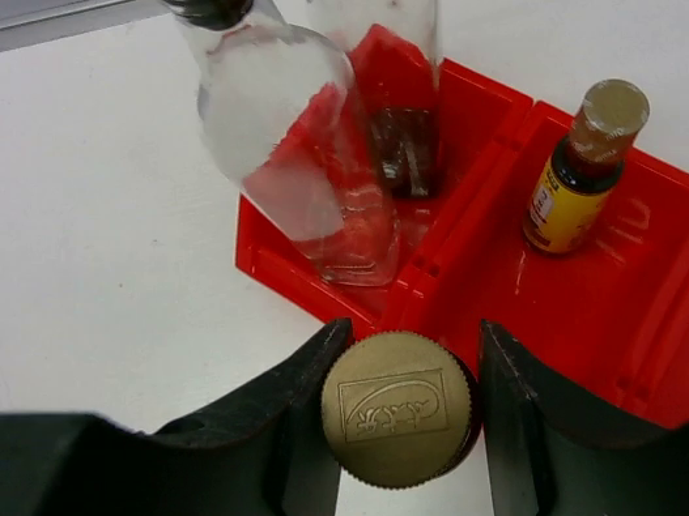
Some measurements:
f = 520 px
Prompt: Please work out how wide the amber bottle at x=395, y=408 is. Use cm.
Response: approximately 2.6 cm

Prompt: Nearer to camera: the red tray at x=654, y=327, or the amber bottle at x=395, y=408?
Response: the amber bottle

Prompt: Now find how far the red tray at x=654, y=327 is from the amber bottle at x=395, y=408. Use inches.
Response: approximately 8.4 in

